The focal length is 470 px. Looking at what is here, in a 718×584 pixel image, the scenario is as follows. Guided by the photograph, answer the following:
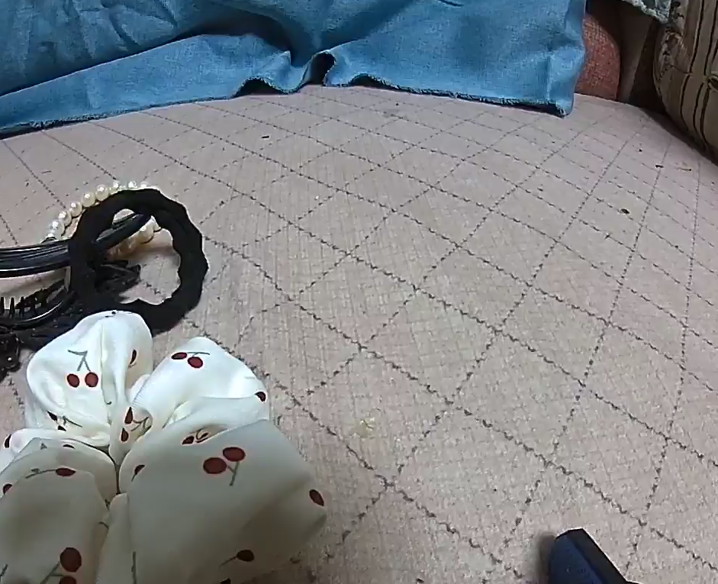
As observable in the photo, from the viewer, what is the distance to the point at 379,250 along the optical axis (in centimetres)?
18.8

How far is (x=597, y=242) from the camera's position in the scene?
205mm

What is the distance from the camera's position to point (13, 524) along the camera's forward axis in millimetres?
59

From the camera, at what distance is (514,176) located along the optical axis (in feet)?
0.814

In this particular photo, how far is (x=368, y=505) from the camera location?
0.351ft

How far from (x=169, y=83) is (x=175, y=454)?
386mm

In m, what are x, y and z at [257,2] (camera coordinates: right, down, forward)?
(-0.086, -0.263, 0.354)

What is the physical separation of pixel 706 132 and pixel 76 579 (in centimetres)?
57.5

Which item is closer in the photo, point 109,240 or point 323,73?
point 109,240

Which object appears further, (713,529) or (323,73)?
(323,73)

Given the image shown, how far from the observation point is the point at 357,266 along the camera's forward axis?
0.179 metres

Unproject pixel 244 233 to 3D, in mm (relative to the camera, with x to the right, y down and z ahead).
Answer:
(-48, -26, 196)

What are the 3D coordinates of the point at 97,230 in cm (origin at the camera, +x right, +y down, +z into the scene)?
(-8.9, -2.5, 14.4)

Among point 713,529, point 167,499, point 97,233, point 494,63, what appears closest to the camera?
point 167,499

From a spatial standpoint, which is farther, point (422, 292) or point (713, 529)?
point (422, 292)

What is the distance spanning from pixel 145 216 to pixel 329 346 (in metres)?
0.089

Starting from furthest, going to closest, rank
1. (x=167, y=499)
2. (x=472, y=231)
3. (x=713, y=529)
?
(x=472, y=231), (x=713, y=529), (x=167, y=499)

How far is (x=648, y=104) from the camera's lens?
1.591 feet

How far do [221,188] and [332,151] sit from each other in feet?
0.223

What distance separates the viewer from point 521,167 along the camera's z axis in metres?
0.259

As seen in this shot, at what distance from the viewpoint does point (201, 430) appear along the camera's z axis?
3.56 inches

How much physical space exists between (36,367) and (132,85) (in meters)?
0.363

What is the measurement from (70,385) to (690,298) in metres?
0.239
